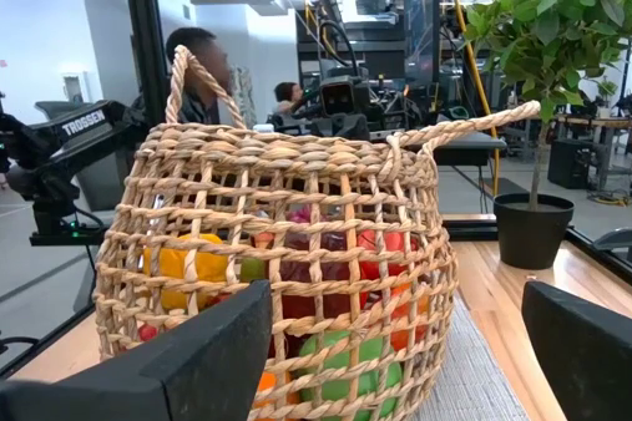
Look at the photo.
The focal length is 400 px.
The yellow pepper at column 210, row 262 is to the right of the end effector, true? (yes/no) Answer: No.
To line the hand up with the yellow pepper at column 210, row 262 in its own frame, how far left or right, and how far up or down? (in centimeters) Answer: Left 10.9 centimeters, down 5.2 centimeters.
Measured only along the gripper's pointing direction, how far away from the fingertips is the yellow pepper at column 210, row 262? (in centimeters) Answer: Approx. 13.2 centimeters.
